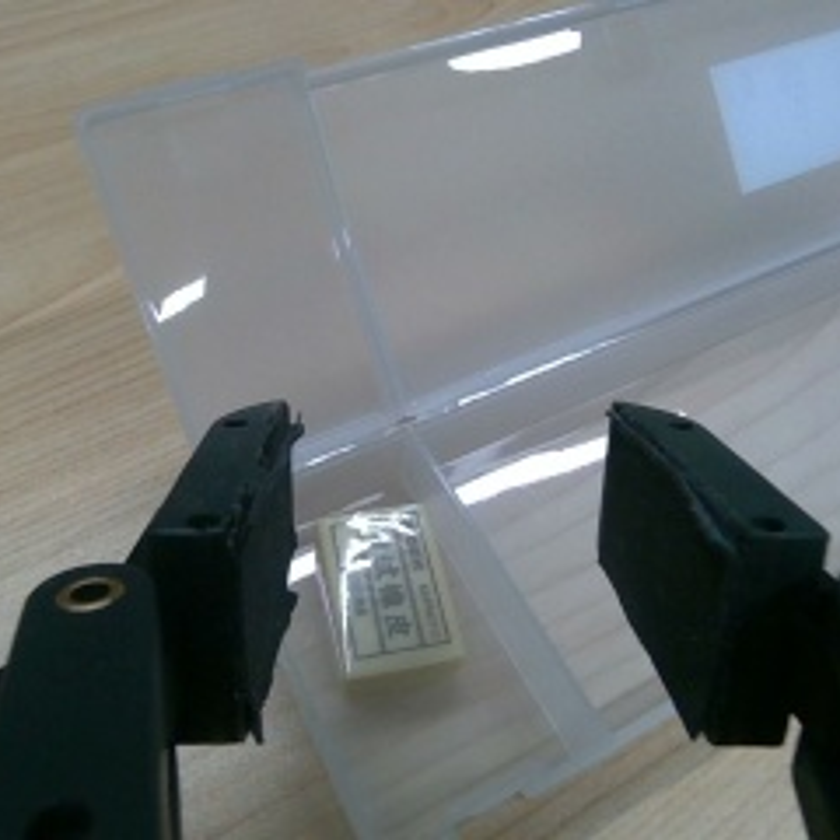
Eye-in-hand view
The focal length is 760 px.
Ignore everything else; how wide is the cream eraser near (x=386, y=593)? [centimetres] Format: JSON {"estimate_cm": 2.5}
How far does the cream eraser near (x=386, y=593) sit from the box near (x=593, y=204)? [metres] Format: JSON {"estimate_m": 0.098}
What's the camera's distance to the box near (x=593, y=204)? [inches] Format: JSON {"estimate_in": 6.8}
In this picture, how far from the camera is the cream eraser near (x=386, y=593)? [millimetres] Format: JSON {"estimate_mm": 156}
